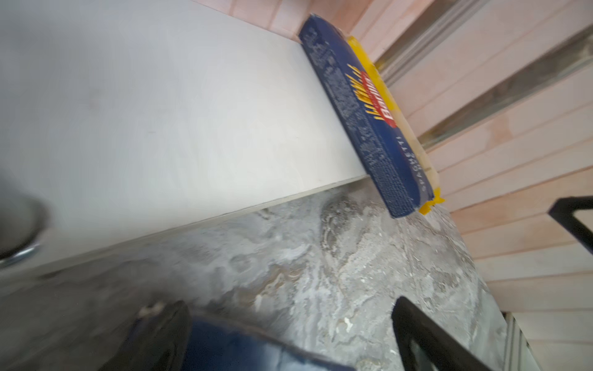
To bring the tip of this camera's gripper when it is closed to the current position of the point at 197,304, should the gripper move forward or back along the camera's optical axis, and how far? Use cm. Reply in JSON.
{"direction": "forward", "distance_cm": 6.6}

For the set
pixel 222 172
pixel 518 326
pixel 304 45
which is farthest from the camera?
pixel 518 326

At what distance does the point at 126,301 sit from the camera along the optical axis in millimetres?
139

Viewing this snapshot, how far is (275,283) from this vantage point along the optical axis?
0.668ft

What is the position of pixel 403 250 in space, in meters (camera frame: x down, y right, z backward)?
(0.099, 0.194, -0.359)

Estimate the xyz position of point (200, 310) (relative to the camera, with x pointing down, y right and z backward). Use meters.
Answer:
(0.087, -0.071, -0.161)

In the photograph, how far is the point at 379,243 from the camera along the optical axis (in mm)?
327

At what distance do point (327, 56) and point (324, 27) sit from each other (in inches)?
1.57

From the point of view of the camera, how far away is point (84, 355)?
0.395ft

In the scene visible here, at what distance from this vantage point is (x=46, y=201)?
89 mm

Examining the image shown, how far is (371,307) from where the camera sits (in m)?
0.27

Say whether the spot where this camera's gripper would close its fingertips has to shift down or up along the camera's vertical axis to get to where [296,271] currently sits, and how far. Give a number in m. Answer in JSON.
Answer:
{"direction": "down", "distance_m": 0.031}

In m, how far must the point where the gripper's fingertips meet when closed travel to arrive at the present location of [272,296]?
0.11

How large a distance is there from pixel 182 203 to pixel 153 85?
0.08 meters

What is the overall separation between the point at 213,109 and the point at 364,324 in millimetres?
269

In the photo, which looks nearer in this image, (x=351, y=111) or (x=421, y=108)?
(x=351, y=111)

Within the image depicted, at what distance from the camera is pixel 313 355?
0.20 m

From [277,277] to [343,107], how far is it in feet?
0.65

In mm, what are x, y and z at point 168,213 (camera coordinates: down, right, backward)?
(12, -67, -114)

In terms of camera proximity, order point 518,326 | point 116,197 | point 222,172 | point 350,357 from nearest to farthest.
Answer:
point 116,197, point 222,172, point 350,357, point 518,326

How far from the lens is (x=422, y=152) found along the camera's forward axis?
0.31 meters

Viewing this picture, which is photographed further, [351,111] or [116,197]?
[351,111]

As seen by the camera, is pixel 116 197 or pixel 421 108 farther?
pixel 421 108

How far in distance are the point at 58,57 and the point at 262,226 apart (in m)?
0.18

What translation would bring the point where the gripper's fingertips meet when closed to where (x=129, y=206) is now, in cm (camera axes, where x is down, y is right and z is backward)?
(-4.3, -8.2, -1.0)

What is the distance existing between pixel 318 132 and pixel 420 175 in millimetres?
129

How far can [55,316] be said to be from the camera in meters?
0.12
